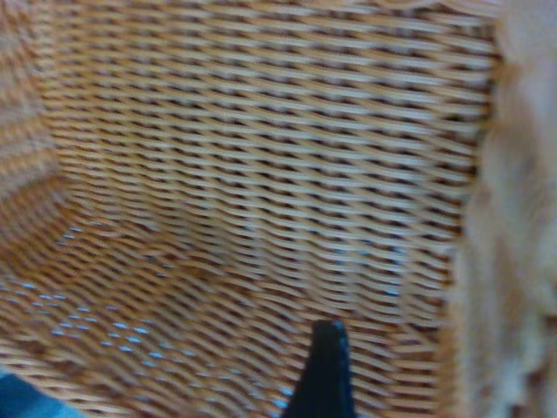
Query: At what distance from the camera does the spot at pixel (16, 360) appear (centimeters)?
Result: 25.1
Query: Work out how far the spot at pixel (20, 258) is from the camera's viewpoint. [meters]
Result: 0.306
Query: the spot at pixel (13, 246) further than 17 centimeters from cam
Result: yes
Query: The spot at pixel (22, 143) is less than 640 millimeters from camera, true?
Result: yes
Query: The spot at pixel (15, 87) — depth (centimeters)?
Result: 29.6
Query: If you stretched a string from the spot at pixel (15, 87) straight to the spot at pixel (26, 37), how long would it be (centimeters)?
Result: 2.8
